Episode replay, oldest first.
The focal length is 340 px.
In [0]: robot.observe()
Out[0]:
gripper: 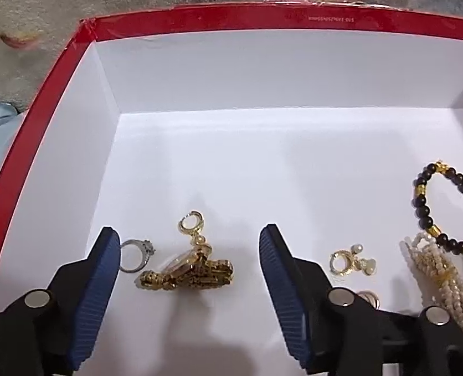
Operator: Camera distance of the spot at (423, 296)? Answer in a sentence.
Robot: From where the picture was taken, the spot at (423, 296) is about 17.6 cm away.
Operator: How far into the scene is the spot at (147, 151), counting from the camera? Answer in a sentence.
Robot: In this image, the depth of the spot at (147, 151) is roughly 24.1 cm.
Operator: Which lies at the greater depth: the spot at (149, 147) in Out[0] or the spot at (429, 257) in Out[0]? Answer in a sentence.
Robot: From the camera's viewpoint, the farther of the spot at (149, 147) in Out[0] and the spot at (429, 257) in Out[0] is the spot at (149, 147) in Out[0].
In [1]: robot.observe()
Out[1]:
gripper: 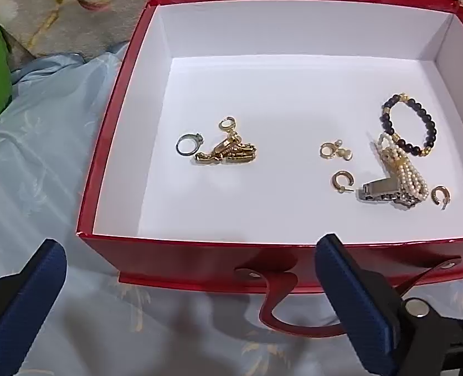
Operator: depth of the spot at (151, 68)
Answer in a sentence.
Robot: The distance between the lens and the spot at (151, 68) is 29.2 cm.
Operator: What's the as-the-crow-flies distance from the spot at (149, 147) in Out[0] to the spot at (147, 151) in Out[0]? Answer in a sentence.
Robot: The actual distance between the spot at (149, 147) in Out[0] and the spot at (147, 151) in Out[0] is close to 0.3 cm.
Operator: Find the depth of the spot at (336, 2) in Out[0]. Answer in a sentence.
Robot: The distance from the camera to the spot at (336, 2) in Out[0] is 18.7 cm.
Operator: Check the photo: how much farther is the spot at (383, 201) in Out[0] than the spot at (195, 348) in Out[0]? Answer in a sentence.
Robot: The depth of the spot at (383, 201) in Out[0] minus the depth of the spot at (195, 348) in Out[0] comes out to 4.5 cm.
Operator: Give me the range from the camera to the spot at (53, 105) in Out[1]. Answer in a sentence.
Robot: The spot at (53, 105) in Out[1] appears at a camera distance of 31.2 cm.
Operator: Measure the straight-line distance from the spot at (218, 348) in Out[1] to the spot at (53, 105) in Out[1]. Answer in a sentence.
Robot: The estimated distance from the spot at (53, 105) in Out[1] to the spot at (218, 348) in Out[1] is 28.1 cm.
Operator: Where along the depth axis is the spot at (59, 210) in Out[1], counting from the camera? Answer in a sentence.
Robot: From where the picture was taken, the spot at (59, 210) in Out[1] is about 27.2 cm away.
